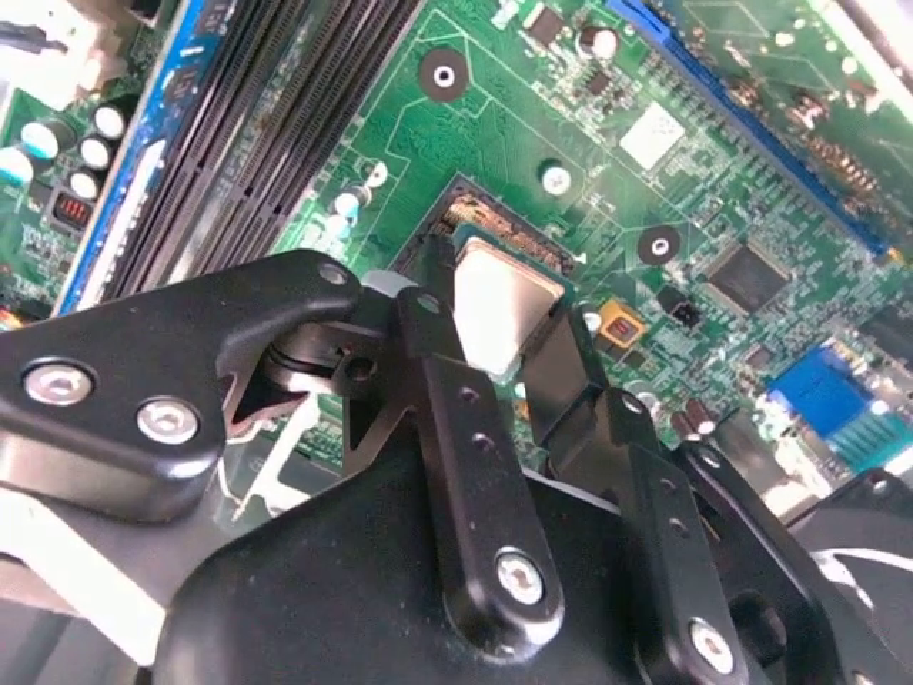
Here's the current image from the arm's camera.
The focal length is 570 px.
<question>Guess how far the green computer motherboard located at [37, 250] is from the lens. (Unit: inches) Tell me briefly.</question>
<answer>Maybe 6.0in.</answer>
